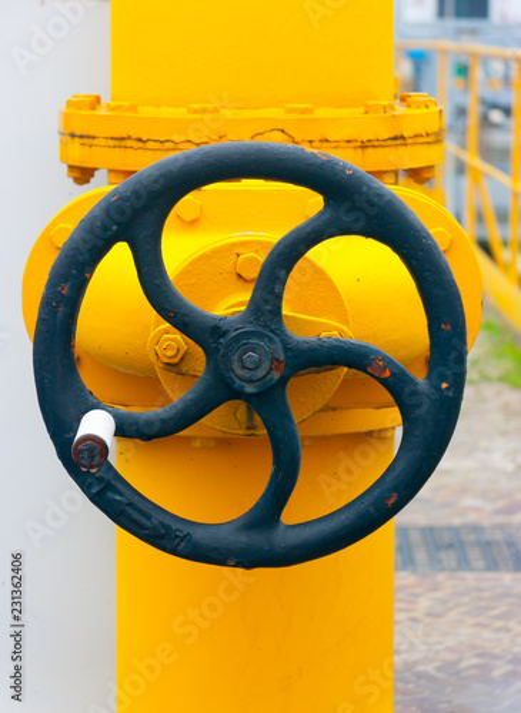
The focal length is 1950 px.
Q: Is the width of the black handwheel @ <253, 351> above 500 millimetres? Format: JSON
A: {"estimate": false}
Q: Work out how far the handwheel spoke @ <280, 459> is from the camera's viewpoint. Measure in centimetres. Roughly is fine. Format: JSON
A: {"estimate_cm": 178}
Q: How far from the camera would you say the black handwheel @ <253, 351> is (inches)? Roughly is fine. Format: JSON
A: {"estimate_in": 69}
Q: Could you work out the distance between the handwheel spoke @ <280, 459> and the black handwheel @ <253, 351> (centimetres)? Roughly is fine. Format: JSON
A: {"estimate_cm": 10}
